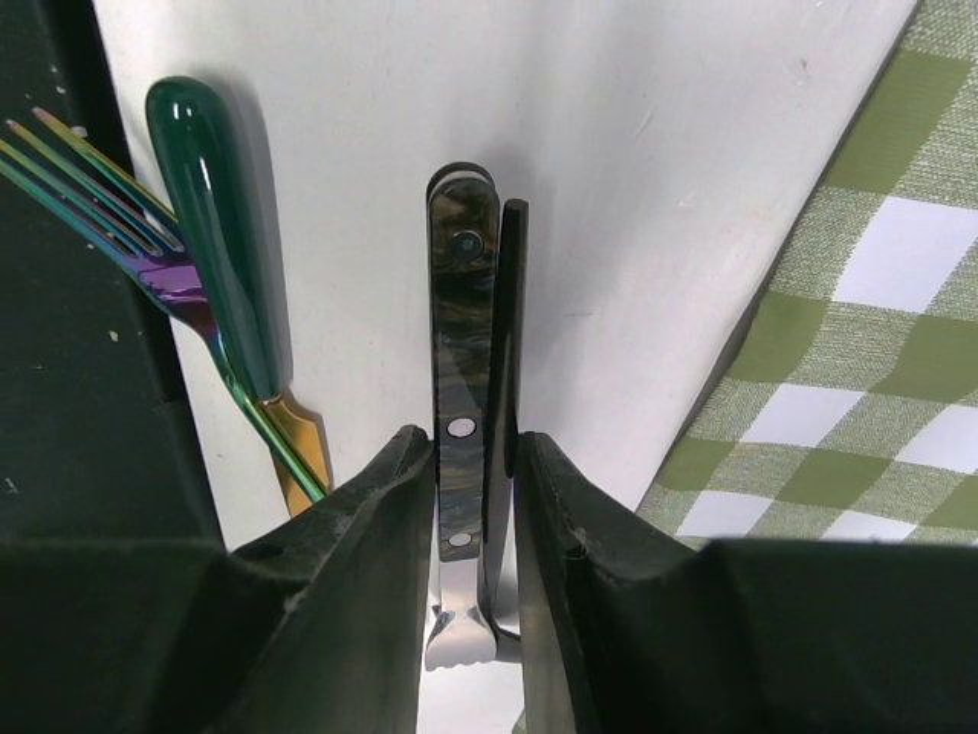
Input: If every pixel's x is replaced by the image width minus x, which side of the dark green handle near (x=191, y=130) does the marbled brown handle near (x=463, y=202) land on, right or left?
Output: left
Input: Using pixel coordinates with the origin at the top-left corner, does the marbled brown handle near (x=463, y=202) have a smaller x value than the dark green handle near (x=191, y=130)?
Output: no
